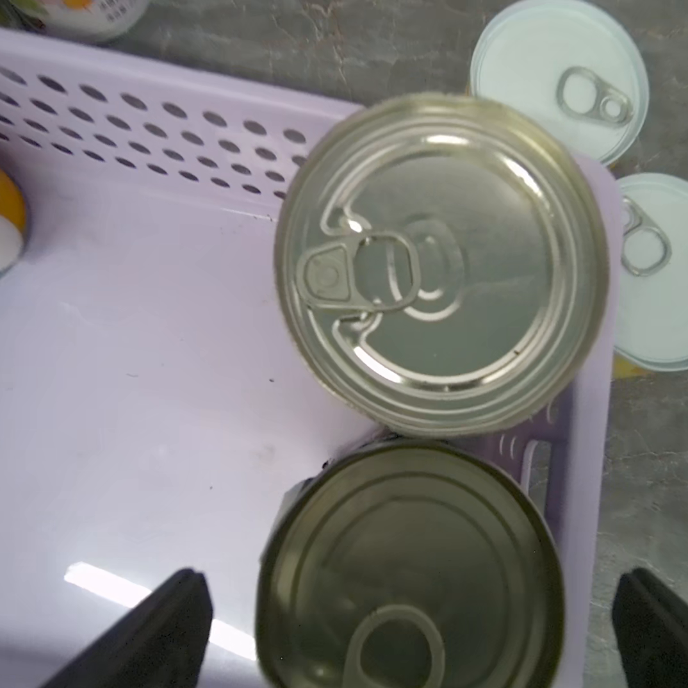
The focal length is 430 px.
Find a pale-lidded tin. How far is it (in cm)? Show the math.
Pixel: (445, 262)
Edges: (422, 95), (461, 434)
Apparent span = √((461 - 422)² + (434 - 95)²) = 341 px
Real span ≈ 8.0 cm
Depth = focal length · real span / apparent span = 430 · 8.0 / 341 = 10.1 cm
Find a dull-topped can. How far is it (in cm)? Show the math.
Pixel: (411, 593)
Edges: (257, 592), (562, 592)
Apparent span = 562 - 257 = 305 px
Real span ≈ 7.2 cm
Depth = focal length · real span / apparent span = 430 · 7.2 / 305 = 10.2 cm
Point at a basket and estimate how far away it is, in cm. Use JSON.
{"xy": [91, 412], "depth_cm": 20.2}
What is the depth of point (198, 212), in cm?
21.6
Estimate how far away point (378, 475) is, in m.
0.105
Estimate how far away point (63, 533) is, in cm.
19.5
